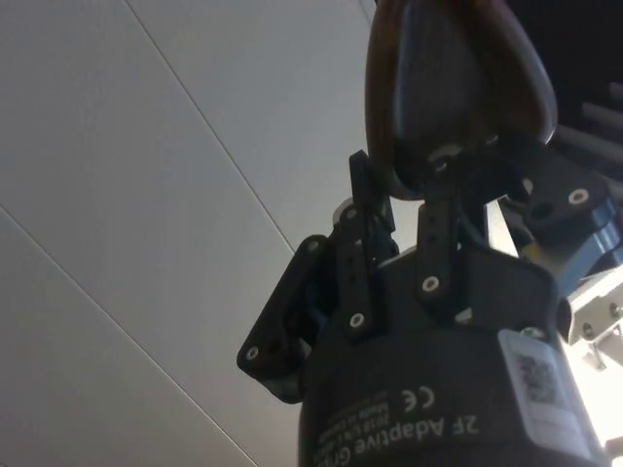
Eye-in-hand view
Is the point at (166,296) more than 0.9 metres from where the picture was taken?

yes

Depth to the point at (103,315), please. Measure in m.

1.371 metres from the camera.

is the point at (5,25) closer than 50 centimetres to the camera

no

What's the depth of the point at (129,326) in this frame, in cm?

141.8 centimetres from the camera.

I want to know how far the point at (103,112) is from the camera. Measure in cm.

Around 115.3 centimetres.

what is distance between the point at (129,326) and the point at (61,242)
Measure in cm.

Somewhere around 28.3 centimetres.

